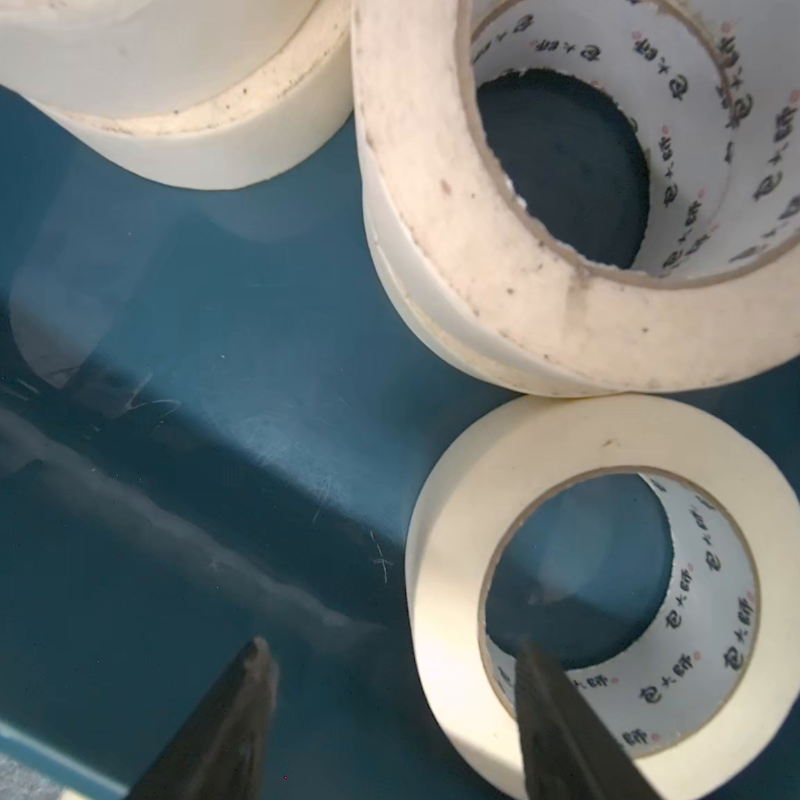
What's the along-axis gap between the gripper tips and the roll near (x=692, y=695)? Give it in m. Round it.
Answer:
Approximately 0.03 m.
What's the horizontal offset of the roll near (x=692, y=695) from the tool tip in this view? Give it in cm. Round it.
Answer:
Should be 9 cm right.
